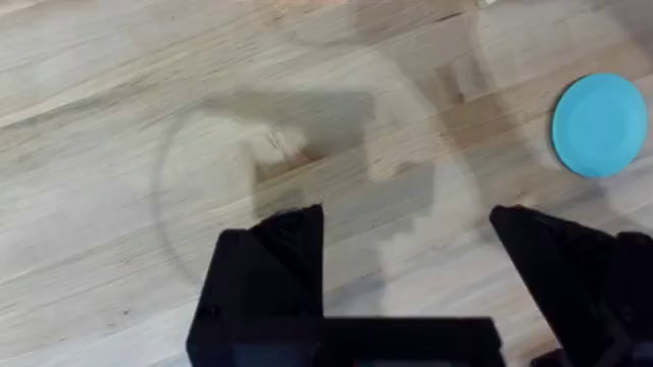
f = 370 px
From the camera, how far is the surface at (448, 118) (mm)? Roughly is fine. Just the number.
399
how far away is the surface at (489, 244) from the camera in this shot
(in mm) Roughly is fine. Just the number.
421
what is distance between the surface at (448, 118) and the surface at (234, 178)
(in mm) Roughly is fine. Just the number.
236
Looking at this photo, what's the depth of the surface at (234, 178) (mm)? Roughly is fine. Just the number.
381
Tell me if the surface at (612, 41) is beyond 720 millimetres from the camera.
no
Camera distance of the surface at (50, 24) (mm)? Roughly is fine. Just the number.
347
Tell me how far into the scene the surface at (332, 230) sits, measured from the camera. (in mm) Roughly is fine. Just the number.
399
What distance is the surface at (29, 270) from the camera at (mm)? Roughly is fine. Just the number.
369
